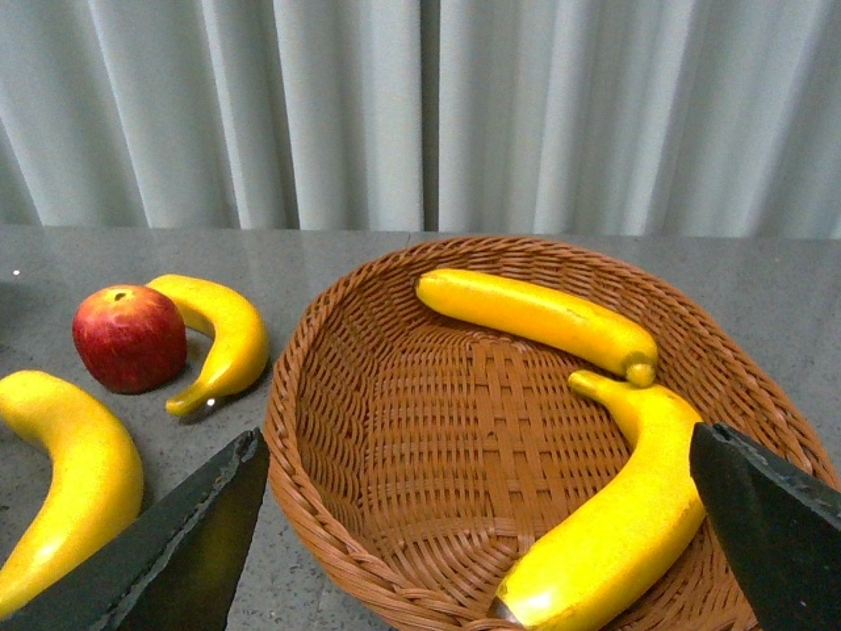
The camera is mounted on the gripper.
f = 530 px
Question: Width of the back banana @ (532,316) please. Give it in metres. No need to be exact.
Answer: Somewhere near 0.04 m.

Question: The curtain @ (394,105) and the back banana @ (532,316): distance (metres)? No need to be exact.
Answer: Estimated: 0.33 m.

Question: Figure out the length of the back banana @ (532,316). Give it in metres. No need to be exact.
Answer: Estimated 0.18 m.

